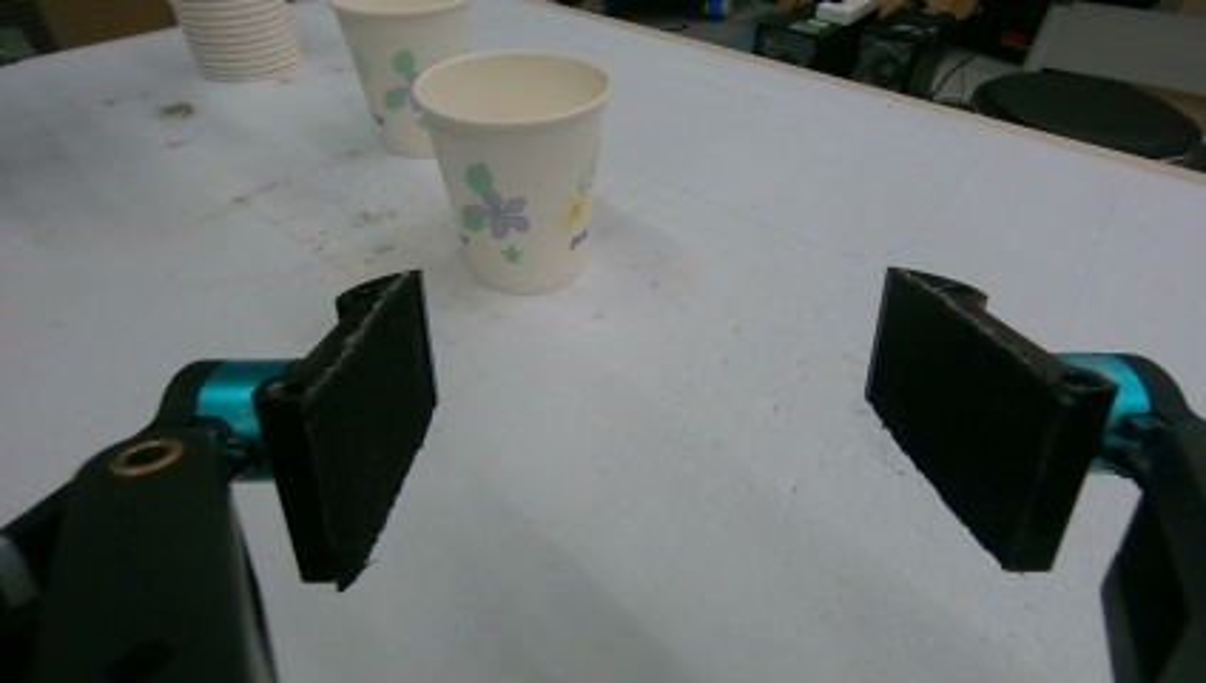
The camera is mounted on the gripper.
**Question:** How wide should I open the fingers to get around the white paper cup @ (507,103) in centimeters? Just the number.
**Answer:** 5.7

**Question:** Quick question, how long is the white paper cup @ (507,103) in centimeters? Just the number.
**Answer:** 9.7

